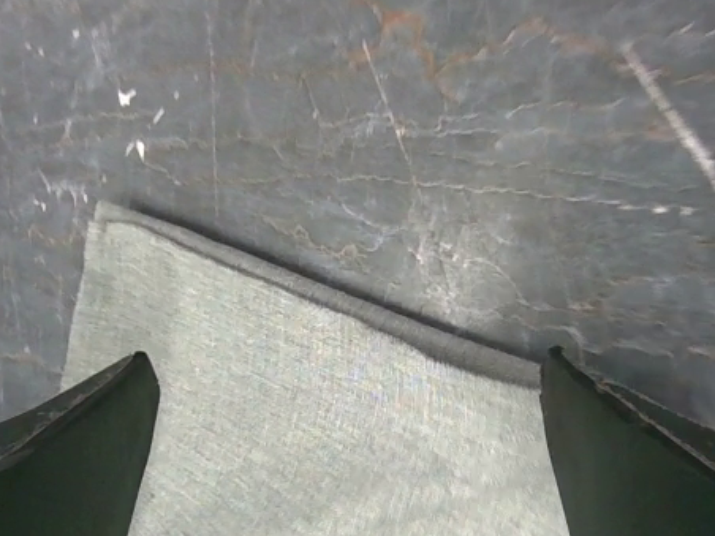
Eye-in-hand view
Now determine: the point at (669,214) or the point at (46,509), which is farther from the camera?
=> point at (669,214)
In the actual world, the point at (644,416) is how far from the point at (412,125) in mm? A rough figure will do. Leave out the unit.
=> 155
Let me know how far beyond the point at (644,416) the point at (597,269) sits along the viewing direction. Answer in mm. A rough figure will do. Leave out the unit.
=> 105
